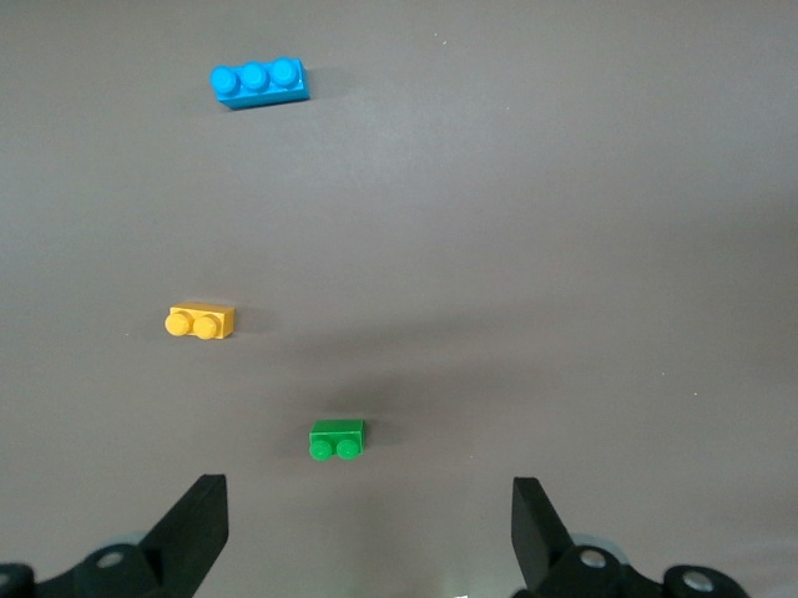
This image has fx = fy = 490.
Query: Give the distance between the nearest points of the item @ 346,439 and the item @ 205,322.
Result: Roughly 152mm.
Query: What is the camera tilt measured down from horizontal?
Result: Roughly 80°.
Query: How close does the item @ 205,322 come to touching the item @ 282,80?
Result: Roughly 226mm.
